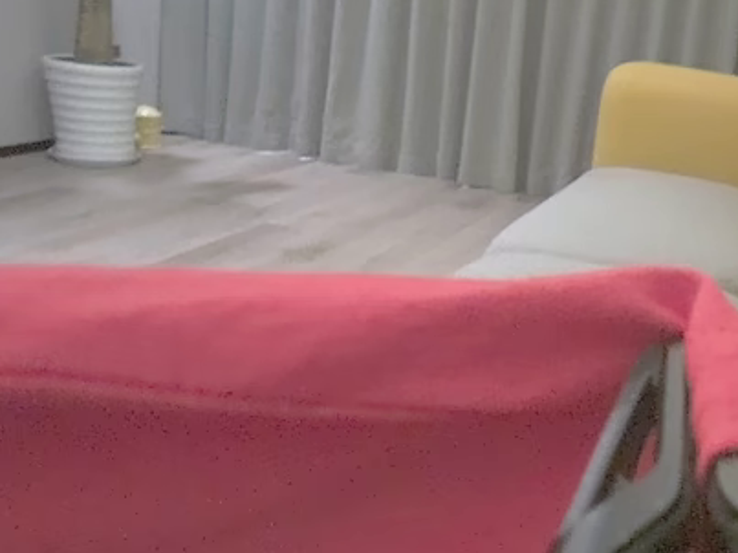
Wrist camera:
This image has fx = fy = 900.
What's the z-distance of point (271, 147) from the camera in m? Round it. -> 4.3
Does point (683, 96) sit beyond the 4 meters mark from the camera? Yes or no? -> no
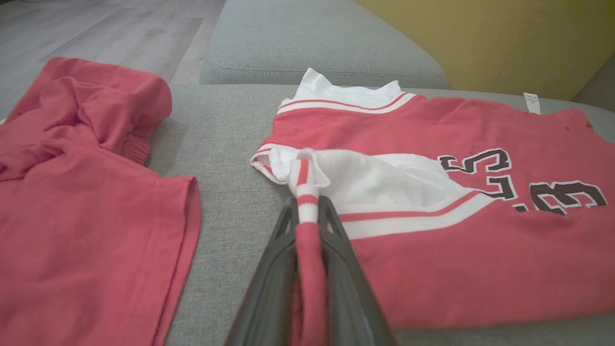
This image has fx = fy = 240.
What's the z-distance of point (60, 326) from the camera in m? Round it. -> 0.1
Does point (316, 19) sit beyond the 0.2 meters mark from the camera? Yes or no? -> yes
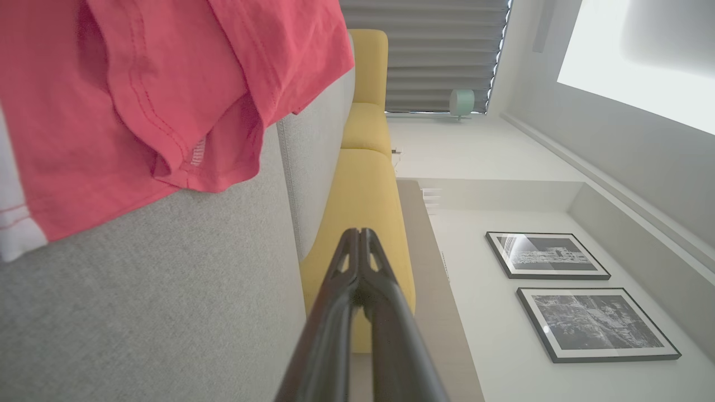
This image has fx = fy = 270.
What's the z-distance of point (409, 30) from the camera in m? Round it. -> 3.2
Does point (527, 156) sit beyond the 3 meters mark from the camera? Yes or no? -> no
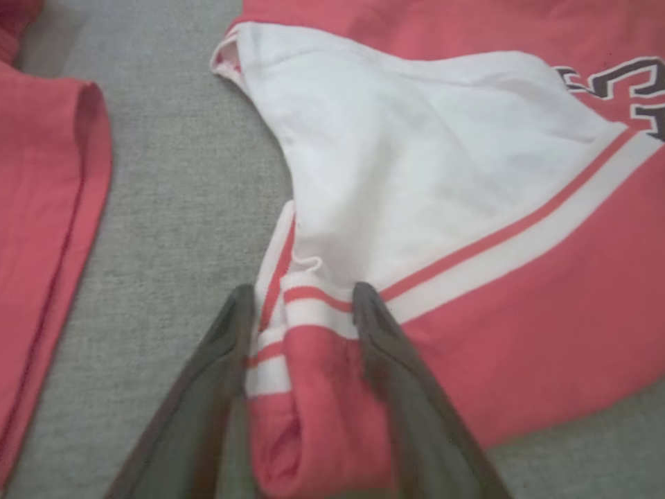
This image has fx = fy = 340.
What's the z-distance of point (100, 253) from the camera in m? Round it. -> 0.1
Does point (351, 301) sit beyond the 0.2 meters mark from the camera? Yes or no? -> no
